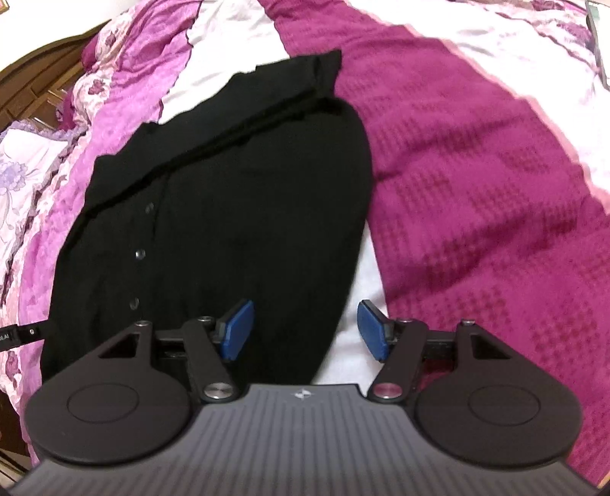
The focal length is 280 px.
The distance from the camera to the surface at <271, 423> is 5 cm.
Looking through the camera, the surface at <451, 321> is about 13 cm away.
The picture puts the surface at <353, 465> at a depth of 4 cm.
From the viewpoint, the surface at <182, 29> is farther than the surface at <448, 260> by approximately 63 cm.
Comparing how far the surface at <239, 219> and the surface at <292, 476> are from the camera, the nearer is the surface at <292, 476>.
